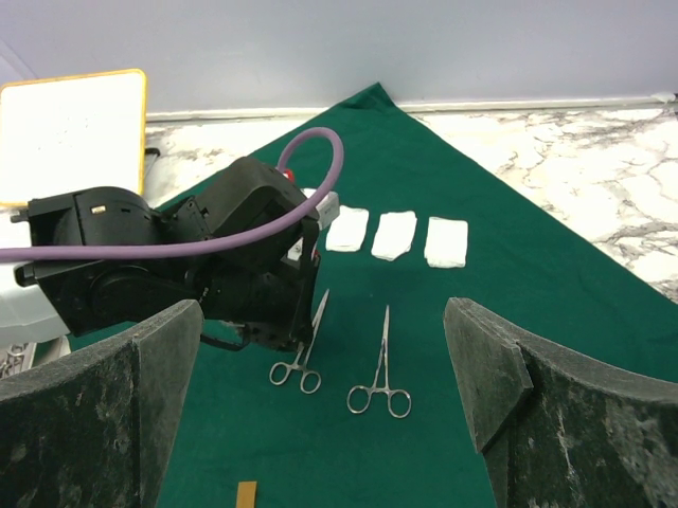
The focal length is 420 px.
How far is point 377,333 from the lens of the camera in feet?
1.548

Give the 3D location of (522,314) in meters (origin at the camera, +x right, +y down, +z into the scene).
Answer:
(0.198, 0.064, 0.453)

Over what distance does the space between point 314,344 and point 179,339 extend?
0.361m

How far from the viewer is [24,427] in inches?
2.53

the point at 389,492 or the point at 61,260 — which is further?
the point at 389,492

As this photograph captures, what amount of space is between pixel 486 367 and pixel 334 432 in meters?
0.349

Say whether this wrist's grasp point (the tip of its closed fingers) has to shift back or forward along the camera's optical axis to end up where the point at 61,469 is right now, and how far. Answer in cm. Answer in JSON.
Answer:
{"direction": "back", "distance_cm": 7.6}

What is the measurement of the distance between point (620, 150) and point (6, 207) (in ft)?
3.259

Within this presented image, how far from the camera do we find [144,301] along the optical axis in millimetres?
248

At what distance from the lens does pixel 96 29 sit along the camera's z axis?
692mm

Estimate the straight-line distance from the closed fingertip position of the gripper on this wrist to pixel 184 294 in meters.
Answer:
0.146

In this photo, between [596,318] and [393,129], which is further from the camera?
[393,129]

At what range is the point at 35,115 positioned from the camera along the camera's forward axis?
27.21 inches

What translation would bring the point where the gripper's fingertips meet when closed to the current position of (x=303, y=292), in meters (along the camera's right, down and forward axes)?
(-0.027, 0.015, 0.231)

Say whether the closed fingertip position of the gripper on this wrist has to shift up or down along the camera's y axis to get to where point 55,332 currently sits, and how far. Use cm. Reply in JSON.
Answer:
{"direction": "down", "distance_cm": 2.6}

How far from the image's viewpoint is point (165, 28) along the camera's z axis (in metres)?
0.666

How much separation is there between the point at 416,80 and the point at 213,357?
0.512m

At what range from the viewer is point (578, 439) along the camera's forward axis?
0.069 meters

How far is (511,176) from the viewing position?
1.855ft

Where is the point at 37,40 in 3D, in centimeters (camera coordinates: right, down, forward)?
(-54.0, -38.4, 73.4)

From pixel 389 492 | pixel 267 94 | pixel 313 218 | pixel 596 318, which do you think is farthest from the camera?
pixel 267 94

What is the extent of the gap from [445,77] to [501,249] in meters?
0.310

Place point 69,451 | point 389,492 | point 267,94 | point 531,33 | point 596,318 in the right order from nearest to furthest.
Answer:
point 69,451
point 389,492
point 596,318
point 531,33
point 267,94

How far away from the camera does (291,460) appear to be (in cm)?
41.4

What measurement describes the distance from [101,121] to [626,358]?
30.64 inches

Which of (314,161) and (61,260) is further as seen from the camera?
(314,161)

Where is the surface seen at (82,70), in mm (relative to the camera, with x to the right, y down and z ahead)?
(-486, -349, 773)
